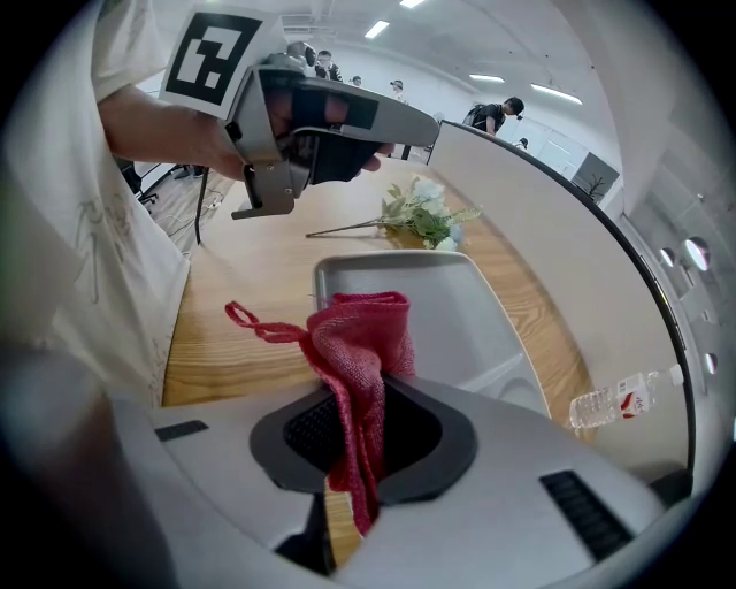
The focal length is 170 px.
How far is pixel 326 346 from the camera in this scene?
9.2 centimetres

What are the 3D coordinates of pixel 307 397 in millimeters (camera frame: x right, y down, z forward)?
(-30, 51, 73)

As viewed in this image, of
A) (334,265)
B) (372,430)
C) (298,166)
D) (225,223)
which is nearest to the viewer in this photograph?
(372,430)

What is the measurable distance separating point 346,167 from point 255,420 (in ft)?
0.661

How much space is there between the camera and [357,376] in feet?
0.280

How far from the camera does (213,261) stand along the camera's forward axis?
0.765 feet

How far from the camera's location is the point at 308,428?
61 millimetres

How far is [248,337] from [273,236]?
7.53 inches

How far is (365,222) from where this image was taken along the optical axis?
1.095 feet

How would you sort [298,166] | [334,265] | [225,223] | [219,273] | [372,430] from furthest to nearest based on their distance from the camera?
1. [225,223]
2. [219,273]
3. [334,265]
4. [298,166]
5. [372,430]

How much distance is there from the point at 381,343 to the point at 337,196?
0.419 meters

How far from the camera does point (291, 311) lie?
8.56 inches

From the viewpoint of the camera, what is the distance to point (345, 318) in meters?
0.095

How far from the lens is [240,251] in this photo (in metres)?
0.257

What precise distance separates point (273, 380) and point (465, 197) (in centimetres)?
80.1

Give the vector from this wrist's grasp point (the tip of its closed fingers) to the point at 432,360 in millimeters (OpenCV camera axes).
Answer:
(58, 4, 24)

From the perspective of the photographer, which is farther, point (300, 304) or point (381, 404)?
point (300, 304)

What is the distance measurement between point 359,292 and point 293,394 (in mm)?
99

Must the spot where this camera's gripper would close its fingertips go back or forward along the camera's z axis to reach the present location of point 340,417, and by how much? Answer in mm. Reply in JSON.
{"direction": "back", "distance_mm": 28}

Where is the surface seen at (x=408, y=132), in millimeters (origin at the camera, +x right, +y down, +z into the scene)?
(28, -112, 97)

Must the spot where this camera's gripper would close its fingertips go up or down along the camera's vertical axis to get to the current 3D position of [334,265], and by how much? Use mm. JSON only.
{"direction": "up", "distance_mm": 78}

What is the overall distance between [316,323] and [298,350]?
122mm

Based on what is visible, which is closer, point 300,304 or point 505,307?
point 300,304

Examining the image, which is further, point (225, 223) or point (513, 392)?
point (225, 223)

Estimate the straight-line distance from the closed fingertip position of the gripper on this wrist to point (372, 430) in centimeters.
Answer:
3.7

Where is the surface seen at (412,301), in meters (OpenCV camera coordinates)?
(0.040, 0.011, 0.162)

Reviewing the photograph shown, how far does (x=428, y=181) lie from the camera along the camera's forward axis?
294 mm
